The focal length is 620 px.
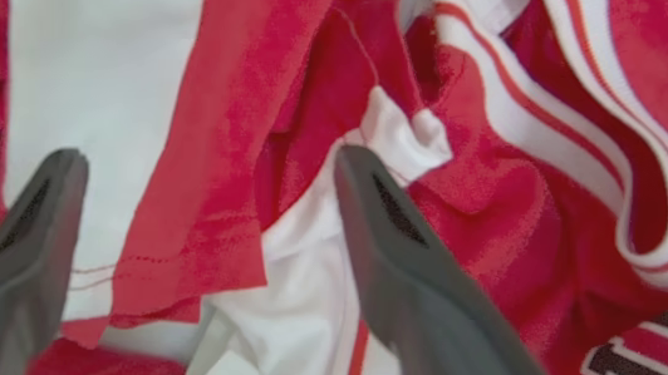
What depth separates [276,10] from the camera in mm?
119

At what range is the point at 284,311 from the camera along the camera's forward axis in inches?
6.33

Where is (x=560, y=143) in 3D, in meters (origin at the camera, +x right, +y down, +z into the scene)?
(0.060, -0.013, 0.181)

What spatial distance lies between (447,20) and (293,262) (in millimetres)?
79

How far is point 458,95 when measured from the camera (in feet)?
0.570

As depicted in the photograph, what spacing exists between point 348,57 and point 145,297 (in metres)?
0.080

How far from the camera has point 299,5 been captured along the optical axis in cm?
11.9

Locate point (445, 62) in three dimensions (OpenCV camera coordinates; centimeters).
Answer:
(3.0, -3.5, 17.5)

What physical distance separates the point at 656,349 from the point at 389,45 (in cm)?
9.5

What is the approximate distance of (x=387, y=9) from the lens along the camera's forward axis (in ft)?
0.548

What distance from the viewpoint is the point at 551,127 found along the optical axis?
0.590ft

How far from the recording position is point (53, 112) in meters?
0.103

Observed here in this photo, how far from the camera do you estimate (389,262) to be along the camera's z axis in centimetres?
8.7

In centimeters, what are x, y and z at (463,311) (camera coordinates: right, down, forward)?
(1.5, 1.5, 8.0)

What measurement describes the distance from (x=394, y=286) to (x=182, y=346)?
12.3 centimetres

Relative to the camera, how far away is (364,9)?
166 millimetres
